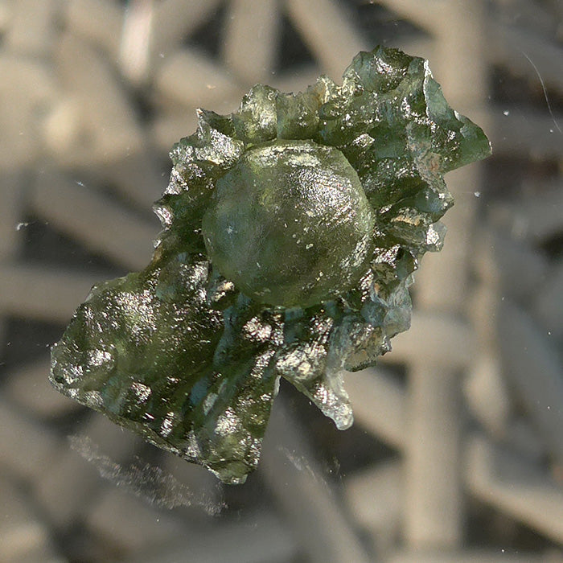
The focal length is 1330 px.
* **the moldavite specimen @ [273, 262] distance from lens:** 72 mm.
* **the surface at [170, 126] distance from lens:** 85 mm.
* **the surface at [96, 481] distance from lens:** 83 mm.
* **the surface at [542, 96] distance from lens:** 87 mm.
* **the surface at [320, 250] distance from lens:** 72 mm.
